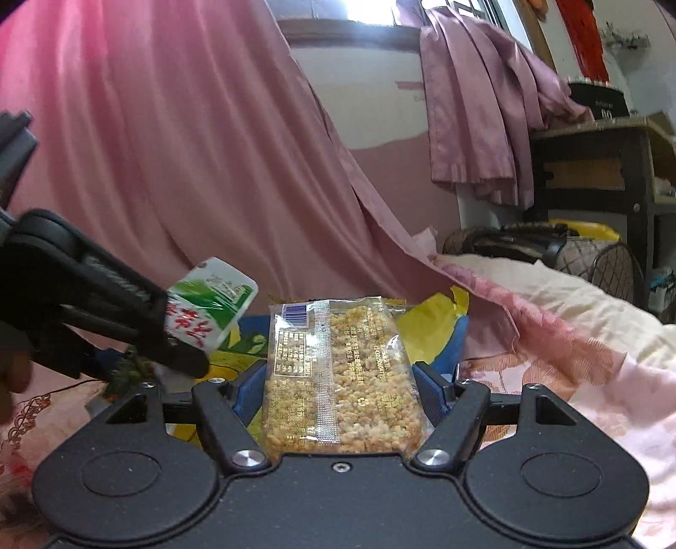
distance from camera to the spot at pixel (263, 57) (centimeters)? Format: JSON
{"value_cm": 34.1}
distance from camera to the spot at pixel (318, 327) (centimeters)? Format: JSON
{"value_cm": 14.6}
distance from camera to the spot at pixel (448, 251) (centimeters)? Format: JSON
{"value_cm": 58.2}
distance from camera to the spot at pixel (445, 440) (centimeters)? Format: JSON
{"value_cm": 6.0}
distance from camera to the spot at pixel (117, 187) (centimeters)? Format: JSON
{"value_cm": 40.0}
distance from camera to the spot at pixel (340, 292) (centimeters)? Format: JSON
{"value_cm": 42.3}
